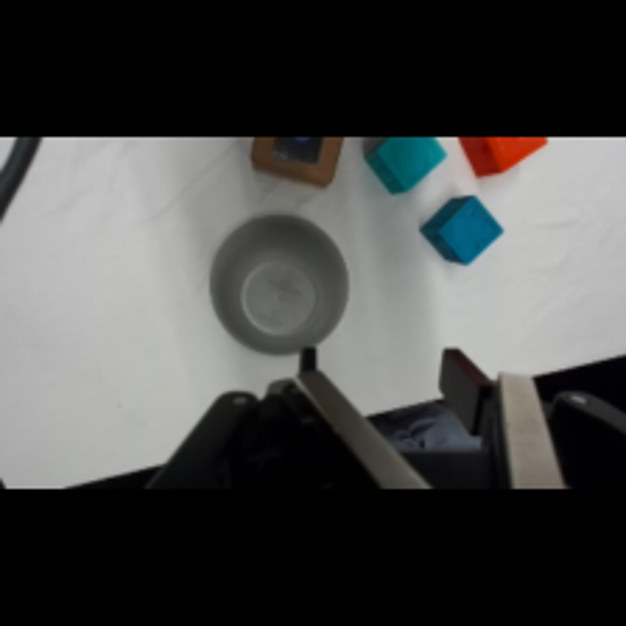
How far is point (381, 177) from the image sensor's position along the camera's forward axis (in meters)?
0.397

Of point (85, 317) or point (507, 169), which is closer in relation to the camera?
point (507, 169)

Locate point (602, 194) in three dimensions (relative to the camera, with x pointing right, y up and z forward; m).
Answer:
(0.377, 0.161, 0.442)

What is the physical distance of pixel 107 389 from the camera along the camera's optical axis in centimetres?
44.4

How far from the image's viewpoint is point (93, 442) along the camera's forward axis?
1.509ft

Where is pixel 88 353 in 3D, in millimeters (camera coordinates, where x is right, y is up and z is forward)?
(-287, -46, 430)

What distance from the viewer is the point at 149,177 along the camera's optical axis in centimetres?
38.8

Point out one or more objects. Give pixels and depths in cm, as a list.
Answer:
- matte grey dome-shaped bowl (280, 283): 39.6 cm

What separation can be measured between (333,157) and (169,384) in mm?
349

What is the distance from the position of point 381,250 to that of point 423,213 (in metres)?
0.069

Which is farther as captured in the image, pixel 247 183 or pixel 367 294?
pixel 367 294

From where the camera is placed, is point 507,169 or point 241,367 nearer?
point 507,169

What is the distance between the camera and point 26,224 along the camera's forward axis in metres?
0.388

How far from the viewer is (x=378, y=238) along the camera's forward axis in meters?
0.430

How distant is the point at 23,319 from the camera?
1.353ft

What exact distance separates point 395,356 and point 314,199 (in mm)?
236

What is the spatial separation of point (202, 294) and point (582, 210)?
0.507 m

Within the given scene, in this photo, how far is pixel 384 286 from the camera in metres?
0.446
